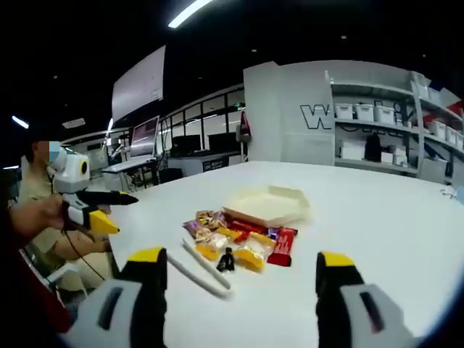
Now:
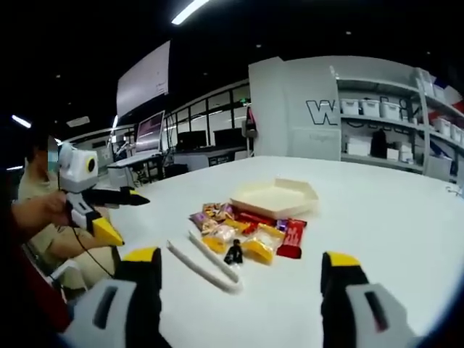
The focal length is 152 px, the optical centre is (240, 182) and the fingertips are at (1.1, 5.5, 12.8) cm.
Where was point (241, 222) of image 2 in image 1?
[233, 230]
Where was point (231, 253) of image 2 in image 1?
[223, 261]
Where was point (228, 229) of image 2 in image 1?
[221, 237]
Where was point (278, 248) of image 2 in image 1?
[268, 256]
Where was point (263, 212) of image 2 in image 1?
[255, 221]
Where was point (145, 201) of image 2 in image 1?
[136, 201]
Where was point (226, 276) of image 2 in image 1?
[218, 282]
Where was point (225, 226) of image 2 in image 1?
[218, 234]
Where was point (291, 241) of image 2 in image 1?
[282, 250]
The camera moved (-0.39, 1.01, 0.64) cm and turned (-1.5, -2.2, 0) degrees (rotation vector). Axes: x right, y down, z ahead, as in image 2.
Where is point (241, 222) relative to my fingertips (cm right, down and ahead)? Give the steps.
Match in image 1: (233, 230)
Lens distortion: small
Without the rotation = (233, 230) rotated by (1.5, 2.2, 0) degrees = (239, 226)
Shift in y = 226 - 222 = 4 px, too small to triangulate
Depth ~ 28.1 cm
Right of the camera ~ 0.2 cm
Down from the camera ~ 7.6 cm
Offset = (right, down, depth) - fingertips = (0.2, 7.6, 28.1) - (1.1, 5.5, 12.8) = (-0.9, 2.1, 15.3) cm
Is that point where the fingertips would close? no
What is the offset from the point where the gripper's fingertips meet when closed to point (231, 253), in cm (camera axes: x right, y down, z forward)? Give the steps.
Match in image 1: (223, 261)
Lens distortion: small
Without the rotation = (223, 261) rotated by (1.5, 2.2, 0) degrees = (229, 256)
Shift in y = 256 - 253 = 3 px, too small to triangulate
Depth ~ 20.0 cm
Right of the camera ~ -1.2 cm
Down from the camera ~ 10.2 cm
Offset = (right, down, depth) - fingertips = (-1.2, 10.2, 20.0) - (1.1, 5.5, 12.8) = (-2.3, 4.7, 7.2) cm
Is that point where the fingertips would close? no
